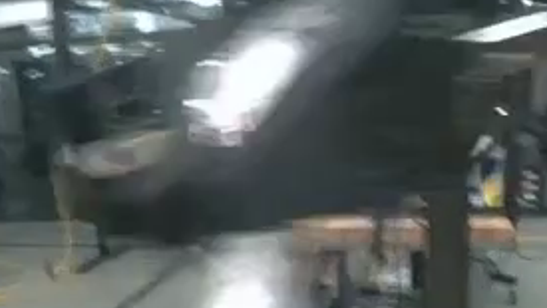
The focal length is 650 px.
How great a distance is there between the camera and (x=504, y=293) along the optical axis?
12.149ft

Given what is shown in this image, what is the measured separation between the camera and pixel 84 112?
0.691ft

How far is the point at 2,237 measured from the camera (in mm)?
5404

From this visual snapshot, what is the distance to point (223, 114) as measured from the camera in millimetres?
165

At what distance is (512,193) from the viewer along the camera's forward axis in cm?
209.9

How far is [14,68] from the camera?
5112 millimetres

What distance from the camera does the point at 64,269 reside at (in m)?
4.849

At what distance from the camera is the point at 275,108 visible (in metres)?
0.161
